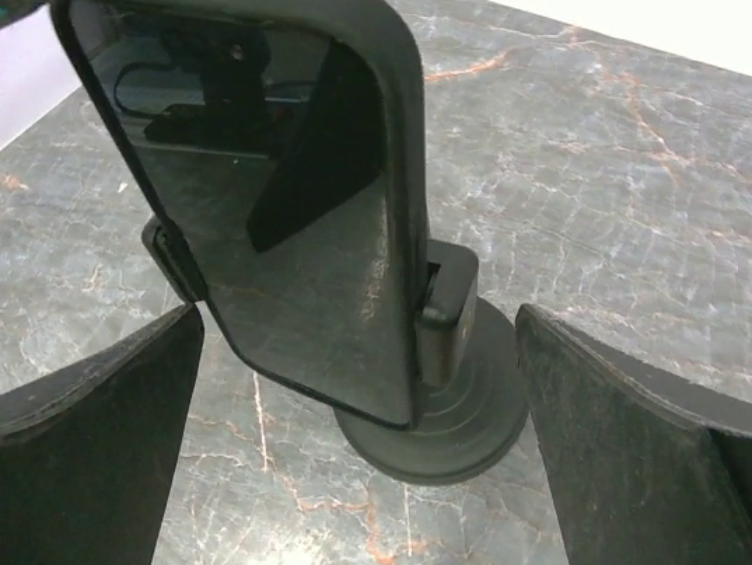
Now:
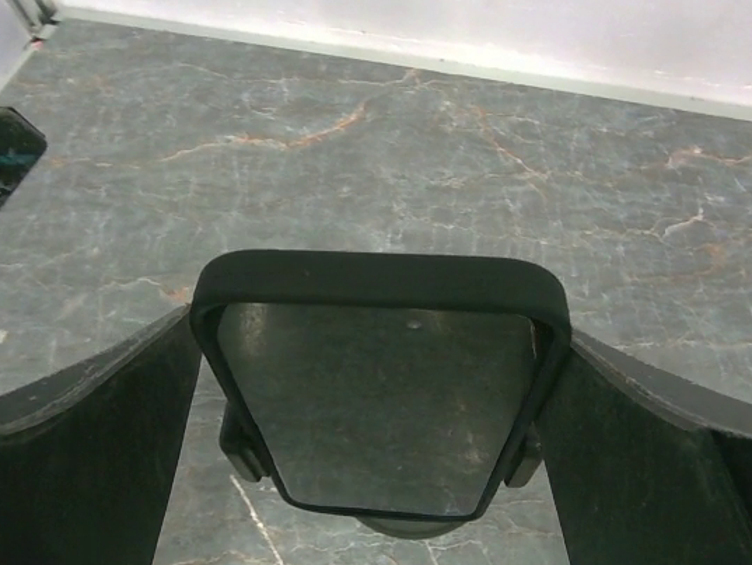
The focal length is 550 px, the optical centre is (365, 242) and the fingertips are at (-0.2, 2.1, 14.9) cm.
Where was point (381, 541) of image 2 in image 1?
[361, 467]
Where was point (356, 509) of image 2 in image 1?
[304, 388]
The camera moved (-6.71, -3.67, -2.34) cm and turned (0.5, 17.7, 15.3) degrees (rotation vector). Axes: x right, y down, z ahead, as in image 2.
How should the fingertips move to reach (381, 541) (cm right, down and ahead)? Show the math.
Same point in image 1: (361, 467)
Lens distortion: small
Without the rotation = (361, 467) rotated by (-0.5, -17.7, -15.3) degrees = (251, 496)
Shift in x = 251 - 381 = -130 px
Pixels from centre = 251 - 365 = -114 px
Depth = (focal length * move right - pixels from centre * move ahead) / shift = (550 * (-6.71) - (-114) * (-2.34)) / (-130) = (-3690.5 - 266.76) / (-130) = -3957.26 / (-130) = 30.4 cm
Right of the camera ≈ 0.9 cm
Down from the camera ≈ 16.7 cm
Offset = (right, down, depth) - fingertips = (0.9, 16.7, 30.4) - (-0.2, 2.1, 14.9) = (1.1, 14.6, 15.5) cm
Would the fingertips close on that exact spot? no
